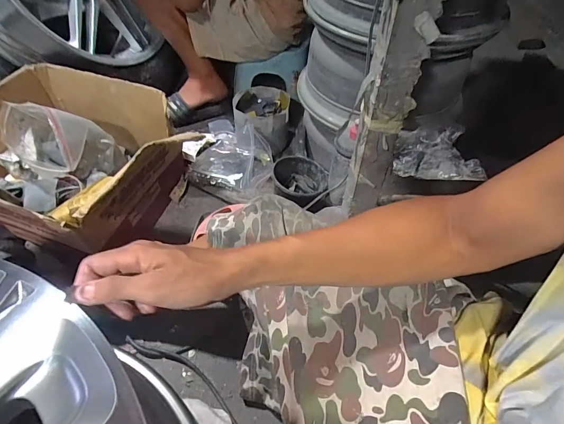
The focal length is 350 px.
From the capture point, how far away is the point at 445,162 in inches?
28.19

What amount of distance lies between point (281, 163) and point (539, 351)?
64.7cm

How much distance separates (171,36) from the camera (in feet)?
3.330

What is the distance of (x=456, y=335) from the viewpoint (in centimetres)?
37.5

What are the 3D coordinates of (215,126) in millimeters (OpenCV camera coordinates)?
(-196, -252, 1022)

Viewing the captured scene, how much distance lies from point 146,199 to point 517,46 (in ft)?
4.338

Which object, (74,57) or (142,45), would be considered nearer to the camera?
(74,57)

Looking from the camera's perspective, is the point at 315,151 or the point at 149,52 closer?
the point at 315,151

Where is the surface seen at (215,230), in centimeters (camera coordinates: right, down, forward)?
(-10.4, 2.9, 54.1)

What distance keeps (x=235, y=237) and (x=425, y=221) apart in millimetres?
269

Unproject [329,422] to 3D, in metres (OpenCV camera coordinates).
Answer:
(0.047, 0.209, 0.346)

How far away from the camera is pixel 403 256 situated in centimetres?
33.5

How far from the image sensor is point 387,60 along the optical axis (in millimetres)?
450

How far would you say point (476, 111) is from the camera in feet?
4.401

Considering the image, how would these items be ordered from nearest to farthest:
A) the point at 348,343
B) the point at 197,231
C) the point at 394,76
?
1. the point at 348,343
2. the point at 394,76
3. the point at 197,231

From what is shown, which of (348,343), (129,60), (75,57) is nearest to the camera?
(348,343)

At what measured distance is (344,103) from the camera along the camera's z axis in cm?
74.6

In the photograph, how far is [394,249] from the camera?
13.17 inches

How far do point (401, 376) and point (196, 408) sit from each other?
372 mm

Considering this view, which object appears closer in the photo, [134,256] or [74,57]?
[134,256]

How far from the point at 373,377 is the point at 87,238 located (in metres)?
0.539

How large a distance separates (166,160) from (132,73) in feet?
1.353

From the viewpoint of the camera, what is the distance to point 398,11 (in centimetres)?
40.5
